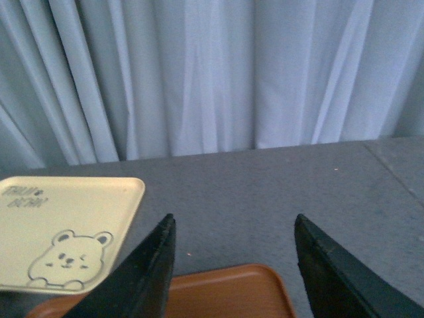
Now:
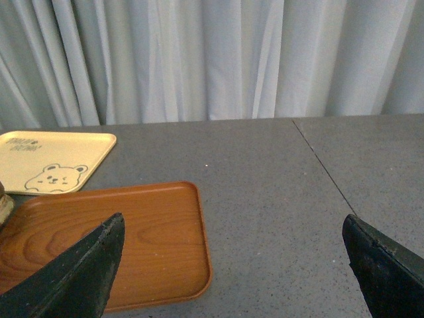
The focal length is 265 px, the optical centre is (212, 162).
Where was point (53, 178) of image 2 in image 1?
[67, 257]
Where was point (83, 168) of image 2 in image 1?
[106, 238]
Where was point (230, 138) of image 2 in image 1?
[294, 177]
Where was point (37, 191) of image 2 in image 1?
[46, 284]
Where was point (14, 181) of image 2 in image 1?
[13, 263]
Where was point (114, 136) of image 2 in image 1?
[142, 182]
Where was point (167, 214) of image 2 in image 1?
out of view
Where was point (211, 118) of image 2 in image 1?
[260, 147]
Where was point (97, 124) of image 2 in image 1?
[115, 159]
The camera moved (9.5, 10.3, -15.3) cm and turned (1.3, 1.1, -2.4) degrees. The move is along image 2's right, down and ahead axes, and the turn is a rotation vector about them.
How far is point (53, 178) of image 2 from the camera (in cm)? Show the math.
In image 1: (67, 257)
Lens distortion: small
With the camera's turn undone = (67, 257) rotated by (-1.3, -1.1, 2.4) degrees = (55, 259)
Disparity in y = 259 − 178 = 81 px
Pixels from centre = 259 − 162 = 97 px
Depth = (focal length × move down − pixels from centre × move ahead) ÷ disparity = (265 × 10.3 − 97 × (-15.3)) ÷ 81 = (2729.5 − (-1484.1)) ÷ 81 = 4213.6 ÷ 81 = 52.0 cm
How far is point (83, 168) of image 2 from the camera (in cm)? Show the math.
In image 1: (106, 238)
Lens distortion: small
With the camera's turn undone = (106, 238) rotated by (-1.3, -1.1, 2.4) degrees = (96, 240)
Disparity in y = 240 − 168 = 72 px
Pixels from centre = 240 − 162 = 78 px
Depth = (focal length × move down − pixels from centre × move ahead) ÷ disparity = (265 × 10.3 − 78 × (-15.3)) ÷ 72 = (2729.5 − (-1193.4)) ÷ 72 = 3922.9 ÷ 72 = 54.5 cm
